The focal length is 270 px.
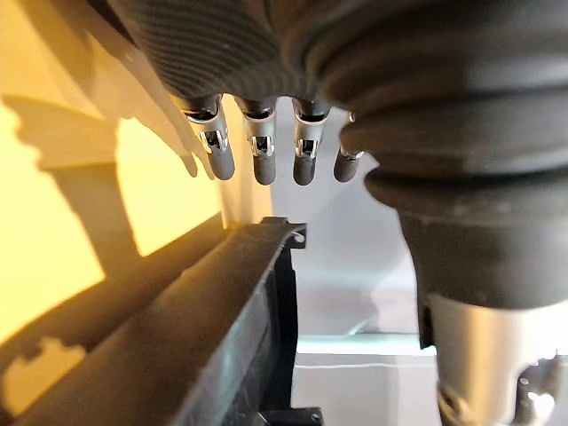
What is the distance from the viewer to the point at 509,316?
0.05m

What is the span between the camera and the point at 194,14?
0.06 meters

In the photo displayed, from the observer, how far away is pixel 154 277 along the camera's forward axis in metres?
0.11

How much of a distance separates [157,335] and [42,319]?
0.03 meters

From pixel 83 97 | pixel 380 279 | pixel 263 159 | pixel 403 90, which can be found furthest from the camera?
pixel 380 279

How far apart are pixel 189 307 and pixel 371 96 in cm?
7.1

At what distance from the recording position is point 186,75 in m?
0.08

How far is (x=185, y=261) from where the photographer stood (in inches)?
5.46

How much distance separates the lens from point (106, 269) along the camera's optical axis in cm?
8.6

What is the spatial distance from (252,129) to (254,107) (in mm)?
18

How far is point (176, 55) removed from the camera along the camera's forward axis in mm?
76

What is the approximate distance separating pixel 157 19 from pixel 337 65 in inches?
1.75

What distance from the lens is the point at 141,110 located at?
0.345 ft

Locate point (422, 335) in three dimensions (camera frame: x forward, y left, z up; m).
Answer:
(0.070, -0.035, -0.029)

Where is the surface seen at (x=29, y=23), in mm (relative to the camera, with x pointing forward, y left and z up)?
(63, 62, 48)

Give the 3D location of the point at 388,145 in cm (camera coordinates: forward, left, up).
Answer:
(5.8, -2.1, 1.7)

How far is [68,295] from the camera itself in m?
0.07

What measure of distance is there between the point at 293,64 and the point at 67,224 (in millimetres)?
74

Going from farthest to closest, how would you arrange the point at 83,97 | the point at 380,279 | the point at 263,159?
the point at 380,279, the point at 263,159, the point at 83,97

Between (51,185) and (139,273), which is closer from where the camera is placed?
(51,185)

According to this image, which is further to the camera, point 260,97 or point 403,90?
point 260,97

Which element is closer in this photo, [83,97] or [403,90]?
[403,90]

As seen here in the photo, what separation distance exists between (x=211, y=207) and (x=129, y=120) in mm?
83
